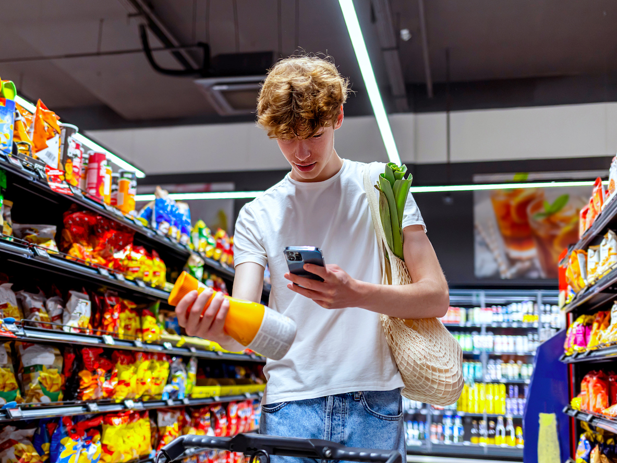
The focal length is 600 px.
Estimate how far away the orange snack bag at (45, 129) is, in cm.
303.3
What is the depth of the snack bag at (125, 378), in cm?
371.5
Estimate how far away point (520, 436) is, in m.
8.547
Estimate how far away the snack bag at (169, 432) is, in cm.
425.0
